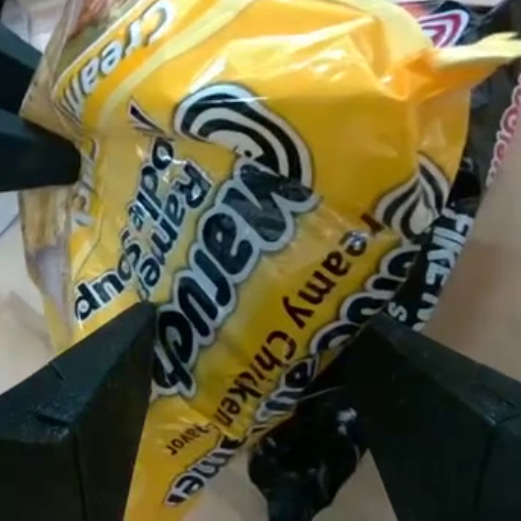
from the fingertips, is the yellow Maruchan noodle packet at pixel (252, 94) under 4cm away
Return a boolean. False
